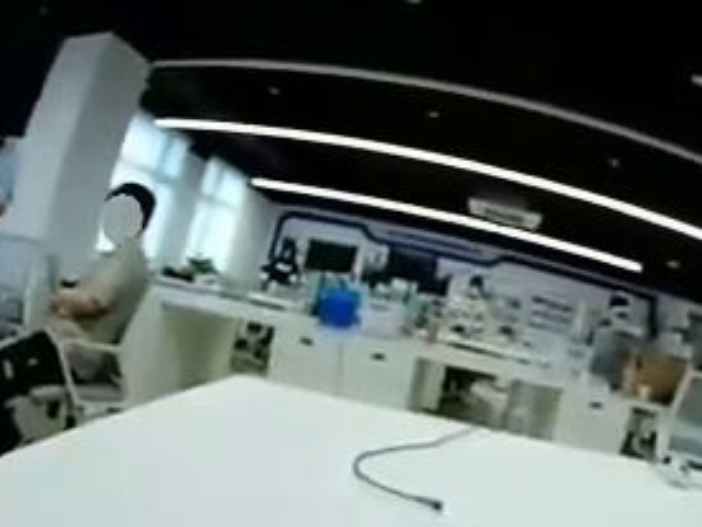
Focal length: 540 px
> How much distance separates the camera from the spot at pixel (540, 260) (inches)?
About 186.0in from the camera.
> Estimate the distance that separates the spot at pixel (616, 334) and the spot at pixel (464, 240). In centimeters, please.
Looks like 217.4cm.
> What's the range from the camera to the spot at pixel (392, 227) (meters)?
It's about 5.354m away.
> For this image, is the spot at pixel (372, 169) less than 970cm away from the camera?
Yes.
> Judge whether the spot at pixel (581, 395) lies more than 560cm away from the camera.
No.
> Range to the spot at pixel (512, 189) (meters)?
Around 4.837m.
